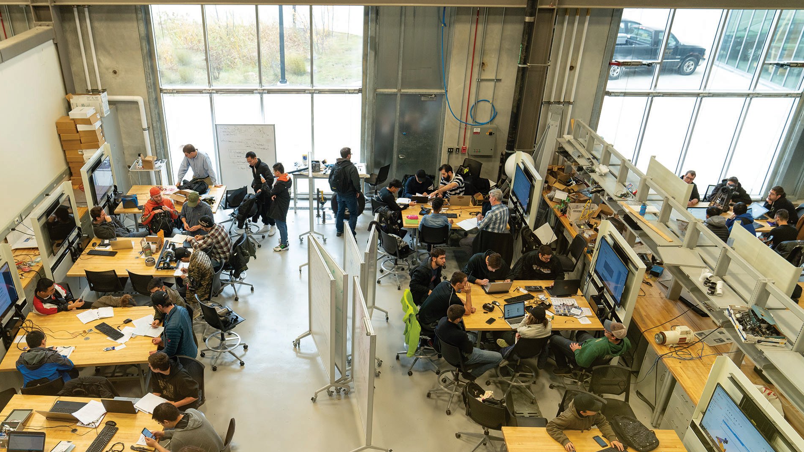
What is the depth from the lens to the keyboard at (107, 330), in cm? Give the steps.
Edges: (98, 324), (120, 338)
True size across the line of sight ~ 28.8 cm
Size in the image = sqrt((120 - 98)**2 + (338 - 324)**2) = 26 px
Focal length ~ 550 px
Depth = focal length * true size / size in the image = 550 * 28.8 / 26 = 609.2 cm
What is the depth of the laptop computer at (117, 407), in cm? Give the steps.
Edges: (101, 400), (137, 412)
True size across the line of sight ~ 33.7 cm
Size in the image = sqrt((137 - 101)**2 + (412 - 400)**2) = 38 px
Depth = focal length * true size / size in the image = 550 * 33.7 / 38 = 487.8 cm
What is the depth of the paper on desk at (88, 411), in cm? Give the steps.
Edges: (78, 423), (103, 405)
True size across the line of sight ~ 27.8 cm
Size in the image = sqrt((103 - 78)**2 + (423 - 405)**2) = 31 px
Depth = focal length * true size / size in the image = 550 * 27.8 / 31 = 493.2 cm
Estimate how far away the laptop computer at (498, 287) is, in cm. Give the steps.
Edges: (484, 288), (511, 285)
True size across the line of sight ~ 33.0 cm
Size in the image = sqrt((511 - 484)**2 + (288 - 285)**2) = 27 px
Depth = focal length * true size / size in the image = 550 * 33.0 / 27 = 672.2 cm
